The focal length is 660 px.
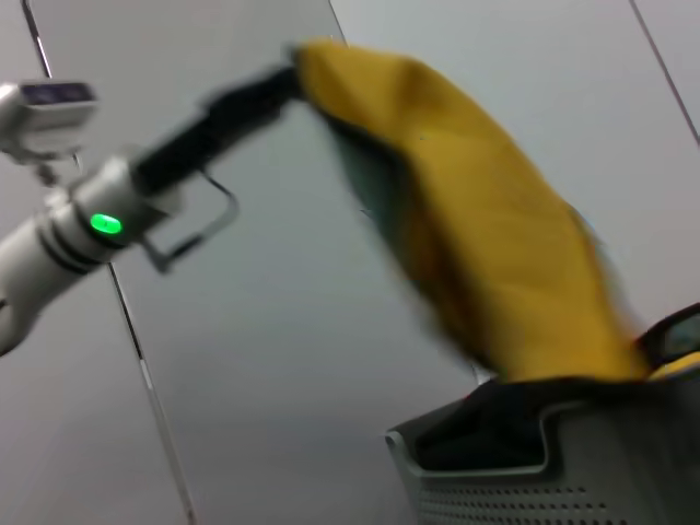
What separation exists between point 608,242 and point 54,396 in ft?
1.994

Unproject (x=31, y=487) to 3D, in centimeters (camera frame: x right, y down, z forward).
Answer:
(-33.5, 22.9, 68.6)

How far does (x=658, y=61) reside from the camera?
23.99 inches

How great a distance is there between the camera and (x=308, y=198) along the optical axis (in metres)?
0.859

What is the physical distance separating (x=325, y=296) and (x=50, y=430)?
33.7cm

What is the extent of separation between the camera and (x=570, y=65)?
0.688m

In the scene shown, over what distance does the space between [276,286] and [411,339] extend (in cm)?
19.0

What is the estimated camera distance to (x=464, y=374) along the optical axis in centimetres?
86.3

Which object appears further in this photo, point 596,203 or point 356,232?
point 356,232

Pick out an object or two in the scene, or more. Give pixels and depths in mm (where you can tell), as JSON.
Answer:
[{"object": "storage box", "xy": [547, 471], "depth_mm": 426}, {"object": "towel", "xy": [481, 252]}]

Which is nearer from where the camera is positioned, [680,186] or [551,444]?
[551,444]

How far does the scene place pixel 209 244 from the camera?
805 millimetres

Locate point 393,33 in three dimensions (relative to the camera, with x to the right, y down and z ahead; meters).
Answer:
(0.049, -0.315, 0.909)

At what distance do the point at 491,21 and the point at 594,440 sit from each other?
53.5 cm

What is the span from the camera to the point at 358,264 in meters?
0.857

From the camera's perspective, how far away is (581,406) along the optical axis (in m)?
0.390

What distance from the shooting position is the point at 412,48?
88.2 cm

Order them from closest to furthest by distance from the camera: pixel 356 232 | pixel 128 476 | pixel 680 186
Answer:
pixel 680 186, pixel 128 476, pixel 356 232
